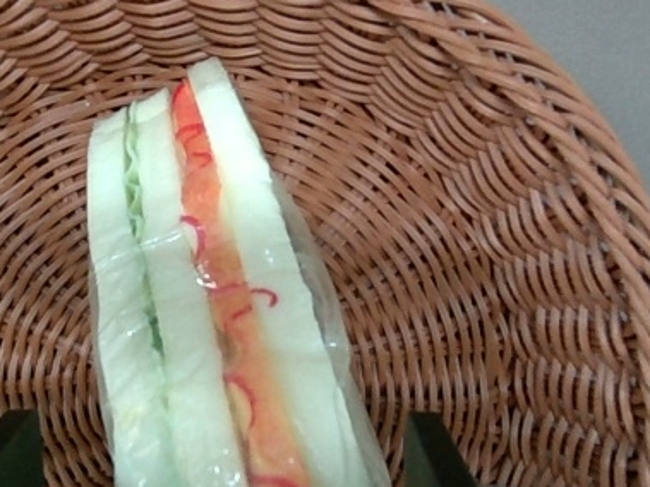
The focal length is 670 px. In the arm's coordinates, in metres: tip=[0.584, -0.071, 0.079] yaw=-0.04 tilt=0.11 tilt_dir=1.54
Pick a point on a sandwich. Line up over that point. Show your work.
Sandwich: at (223, 378)
Spot straight below the gripper: (228, 427)
Offset right in the image: about 0.001 m
Offset up in the image: about 0.021 m
Image right, in the arm's axes = (cos(yaw), sin(yaw)) = (cos(-0.04), sin(-0.04)) = (0.999, -0.040)
Image up, in the arm's axes = (-sin(yaw), cos(yaw)) = (0.040, 0.999)
Move = offset right * image right + offset up * image up = 0.001 * (0.999, -0.040) + 0.021 * (0.040, 0.999) = (0.002, 0.021) m
Goal = tip + move = (0.584, -0.071) + (0.002, 0.021) = (0.586, -0.050) m
Distance to move = sqrt(0.002^2 + 0.021^2) = 0.021 m
Lined up already (within 0.02 m)? 0.021 >= 0.02, so no
